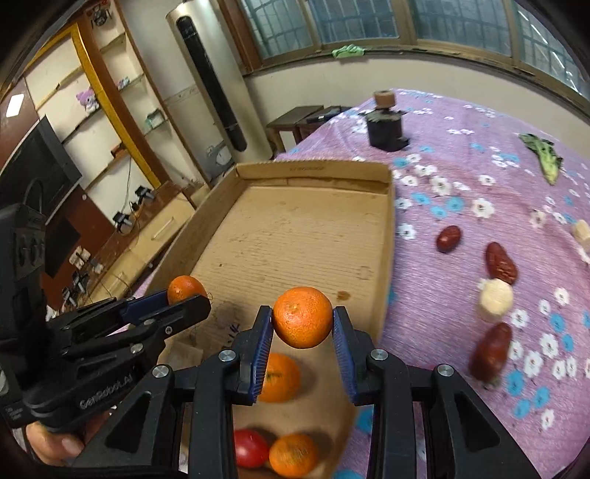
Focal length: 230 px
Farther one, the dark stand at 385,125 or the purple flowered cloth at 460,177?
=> the dark stand
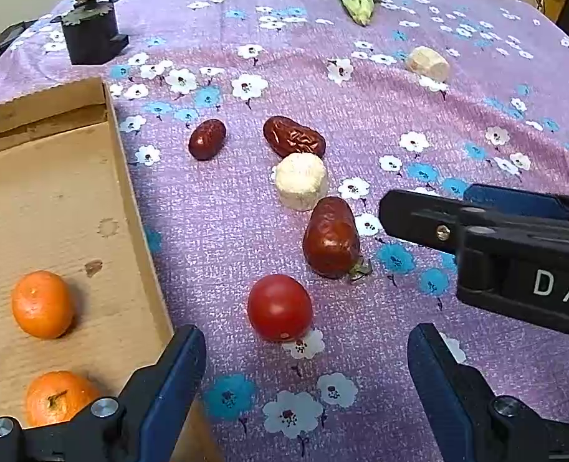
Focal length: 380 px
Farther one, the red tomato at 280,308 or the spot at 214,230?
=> the spot at 214,230
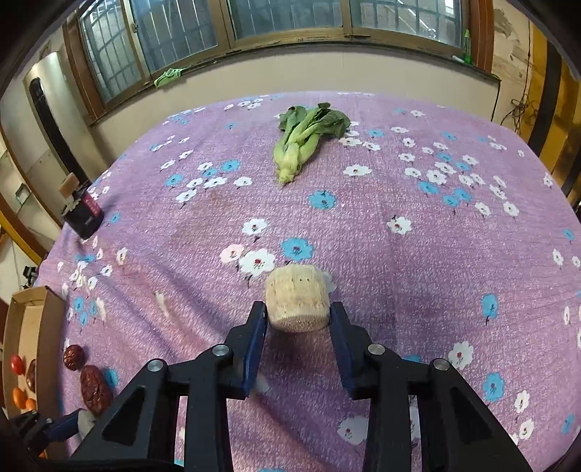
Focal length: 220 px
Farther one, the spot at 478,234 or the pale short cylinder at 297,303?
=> the spot at 478,234
